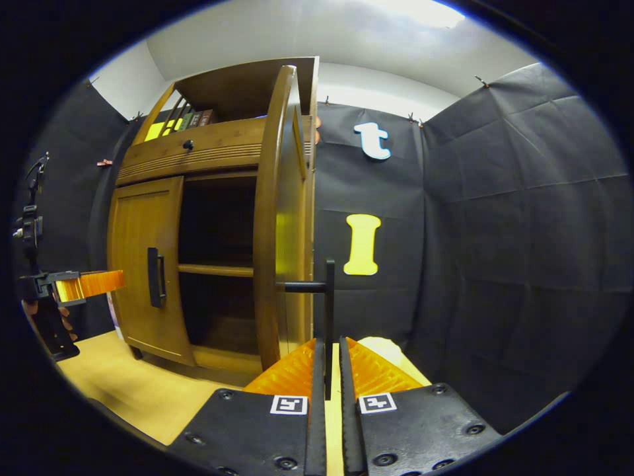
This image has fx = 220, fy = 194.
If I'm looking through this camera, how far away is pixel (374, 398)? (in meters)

around 0.058 meters

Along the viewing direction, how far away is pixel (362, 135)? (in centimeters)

around 101.5 centimeters

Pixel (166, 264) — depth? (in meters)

around 0.373 meters

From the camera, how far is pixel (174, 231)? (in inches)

around 14.9 inches

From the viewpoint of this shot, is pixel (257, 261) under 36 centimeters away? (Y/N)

Y

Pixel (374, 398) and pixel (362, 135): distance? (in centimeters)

around 121.3 centimeters

